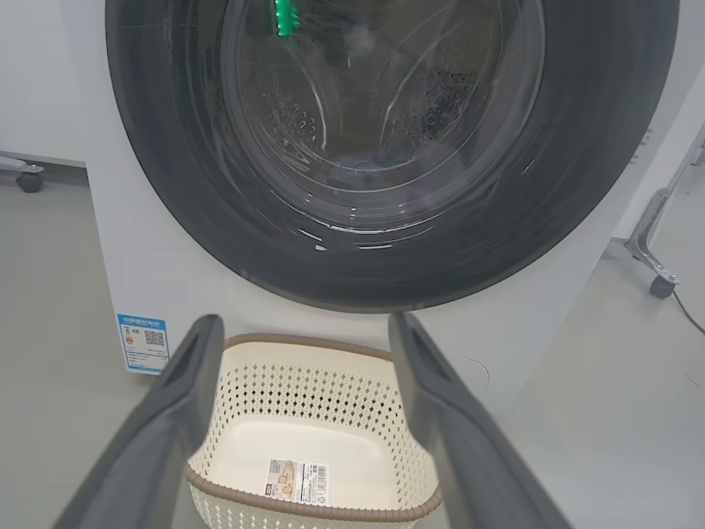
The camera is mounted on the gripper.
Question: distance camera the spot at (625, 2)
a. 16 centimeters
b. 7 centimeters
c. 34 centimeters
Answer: c. 34 centimeters

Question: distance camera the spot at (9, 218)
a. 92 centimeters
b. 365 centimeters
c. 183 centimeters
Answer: a. 92 centimeters

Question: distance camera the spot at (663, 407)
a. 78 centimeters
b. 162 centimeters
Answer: a. 78 centimeters

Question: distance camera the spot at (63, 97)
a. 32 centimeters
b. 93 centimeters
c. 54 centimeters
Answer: b. 93 centimeters

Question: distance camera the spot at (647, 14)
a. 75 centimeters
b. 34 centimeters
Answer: b. 34 centimeters

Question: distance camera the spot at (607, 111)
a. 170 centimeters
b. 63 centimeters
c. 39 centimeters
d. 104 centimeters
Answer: c. 39 centimeters

